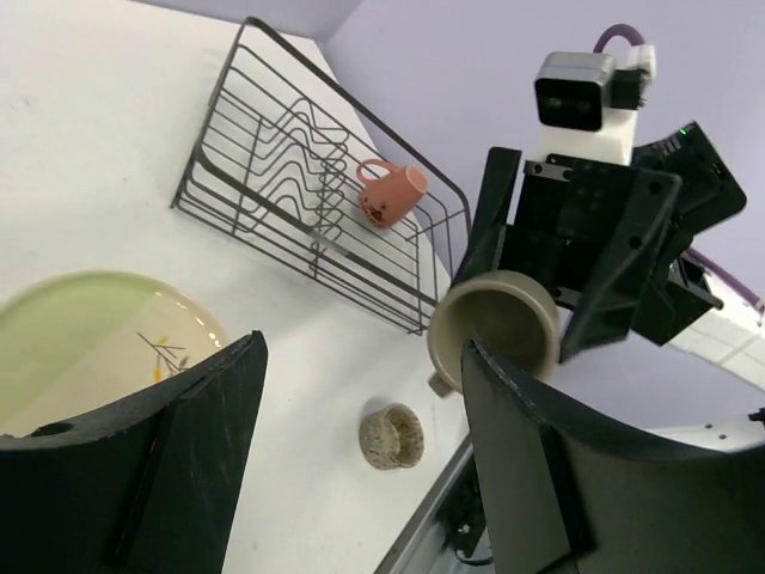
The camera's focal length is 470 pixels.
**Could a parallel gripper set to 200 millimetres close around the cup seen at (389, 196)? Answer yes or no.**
Yes.

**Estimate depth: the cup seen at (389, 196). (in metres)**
Roughly 0.646 metres.

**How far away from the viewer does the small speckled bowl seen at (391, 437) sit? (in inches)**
Roughly 22.2 inches.

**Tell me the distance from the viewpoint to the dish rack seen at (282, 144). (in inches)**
Roughly 25.4 inches.

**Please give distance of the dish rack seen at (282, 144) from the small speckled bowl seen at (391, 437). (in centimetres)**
Roughly 41.4 centimetres.

